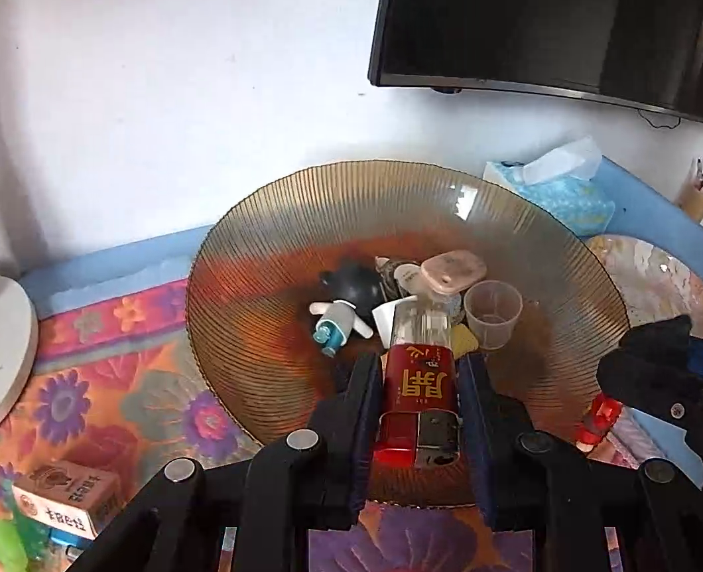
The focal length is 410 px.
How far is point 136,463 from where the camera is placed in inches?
7.98

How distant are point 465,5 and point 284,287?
9.26 inches

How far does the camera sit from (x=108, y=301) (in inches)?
11.07

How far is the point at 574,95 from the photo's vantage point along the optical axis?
30.8 cm

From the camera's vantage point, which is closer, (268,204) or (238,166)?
(268,204)

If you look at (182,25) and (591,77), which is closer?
(182,25)

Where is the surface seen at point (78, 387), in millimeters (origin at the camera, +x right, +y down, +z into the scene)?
(-192, 71, 231)

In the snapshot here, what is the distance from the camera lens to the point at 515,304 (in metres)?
0.264

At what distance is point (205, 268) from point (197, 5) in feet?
0.655

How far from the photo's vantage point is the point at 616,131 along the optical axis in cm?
52.9

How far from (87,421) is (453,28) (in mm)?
354

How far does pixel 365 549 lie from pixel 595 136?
0.617 meters

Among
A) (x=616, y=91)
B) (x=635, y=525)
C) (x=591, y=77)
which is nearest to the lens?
(x=635, y=525)

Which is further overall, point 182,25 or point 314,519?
point 182,25

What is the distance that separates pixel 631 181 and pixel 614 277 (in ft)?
0.434

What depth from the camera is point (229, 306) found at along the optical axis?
0.243 meters

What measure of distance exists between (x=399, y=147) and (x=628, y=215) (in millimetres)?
284

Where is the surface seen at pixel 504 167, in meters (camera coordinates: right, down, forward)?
(0.159, -0.125, 0.394)

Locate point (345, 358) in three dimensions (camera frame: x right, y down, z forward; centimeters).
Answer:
(-0.4, 4.7, 26.4)

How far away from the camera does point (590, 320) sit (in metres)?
0.239

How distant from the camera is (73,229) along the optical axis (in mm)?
314

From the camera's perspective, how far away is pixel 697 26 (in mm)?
288

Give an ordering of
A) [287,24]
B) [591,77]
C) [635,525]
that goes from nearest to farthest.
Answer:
[635,525]
[287,24]
[591,77]
